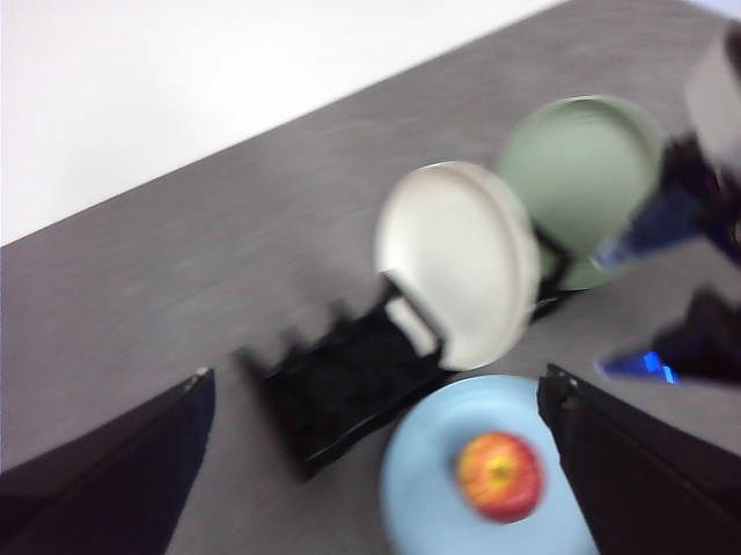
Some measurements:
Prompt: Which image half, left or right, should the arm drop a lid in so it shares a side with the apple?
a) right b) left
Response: a)

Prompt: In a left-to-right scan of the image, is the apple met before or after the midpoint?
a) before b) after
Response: b)

